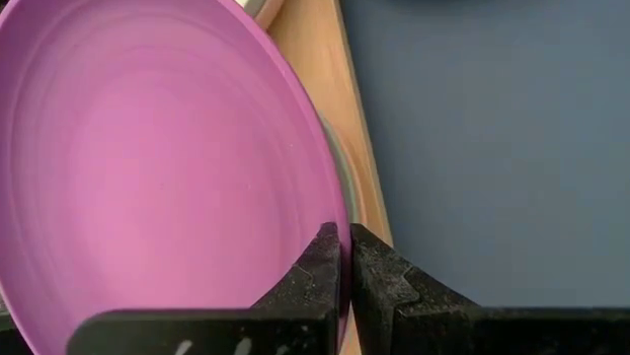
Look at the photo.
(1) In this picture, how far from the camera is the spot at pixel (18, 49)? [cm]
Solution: 14.6 cm
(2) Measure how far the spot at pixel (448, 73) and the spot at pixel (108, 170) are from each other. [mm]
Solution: 198 mm
